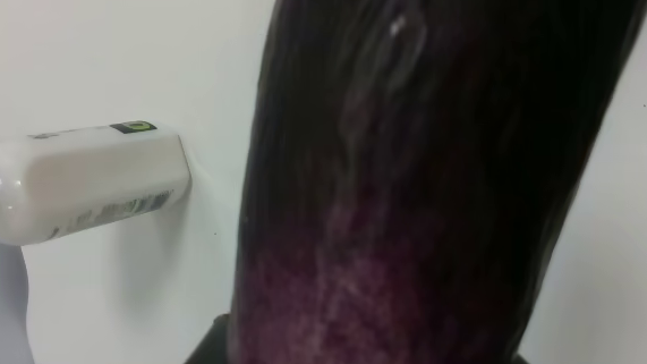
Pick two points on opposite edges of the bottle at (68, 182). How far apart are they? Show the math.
Actual size ≈ 5.1 cm
Edges: (57, 133), (80, 230)
Apparent size = sqrt((80 - 57)^2 + (230 - 133)^2) = 100 px
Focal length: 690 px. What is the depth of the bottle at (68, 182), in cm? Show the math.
Distance = focal length * actual size / apparent size = 690 * 5.1 / 100 = 35.2 cm
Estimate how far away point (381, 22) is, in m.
0.066
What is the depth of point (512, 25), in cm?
6.5
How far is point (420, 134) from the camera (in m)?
0.068
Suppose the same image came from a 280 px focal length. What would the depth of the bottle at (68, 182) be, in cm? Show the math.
Distance = focal length * actual size / apparent size = 280 * 5.1 / 100 = 14.3 cm
